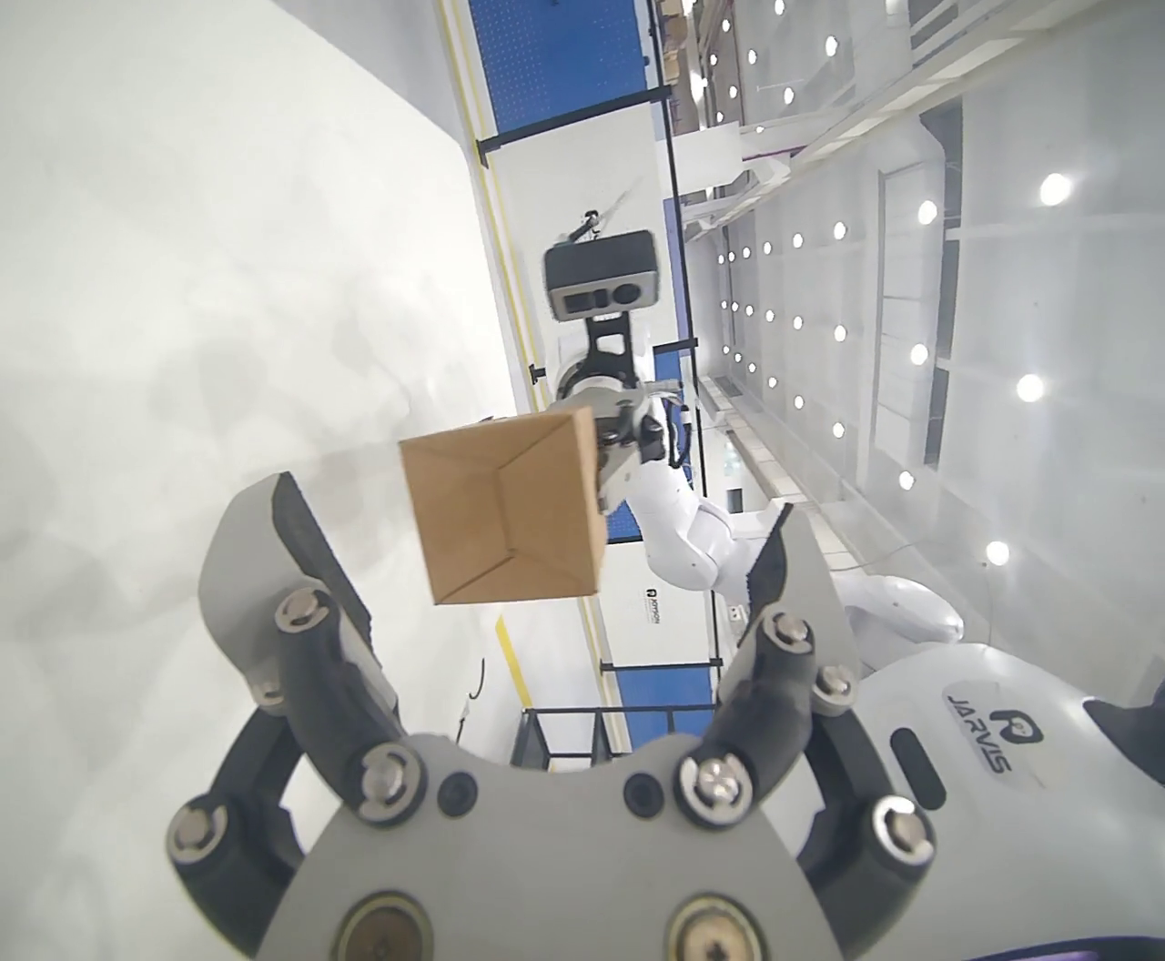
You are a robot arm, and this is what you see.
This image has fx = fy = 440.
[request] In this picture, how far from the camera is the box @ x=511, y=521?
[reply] The box @ x=511, y=521 is at a depth of 19.6 cm.
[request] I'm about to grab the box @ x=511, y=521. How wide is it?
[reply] The breadth of the box @ x=511, y=521 is about 8.5 cm.
